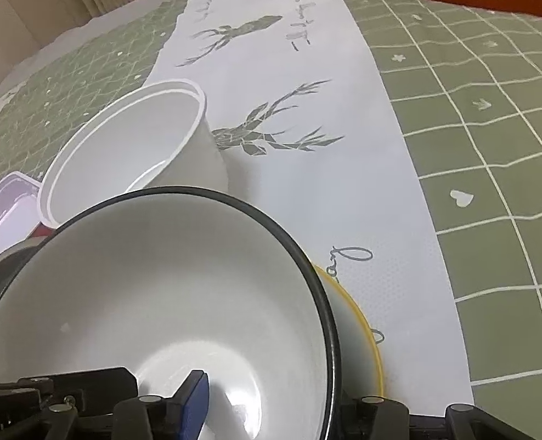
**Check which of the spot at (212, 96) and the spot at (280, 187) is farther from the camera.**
spot at (212, 96)

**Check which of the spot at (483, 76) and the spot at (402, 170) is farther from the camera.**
spot at (483, 76)

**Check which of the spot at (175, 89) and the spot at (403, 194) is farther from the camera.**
spot at (175, 89)

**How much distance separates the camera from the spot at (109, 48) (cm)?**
79.7

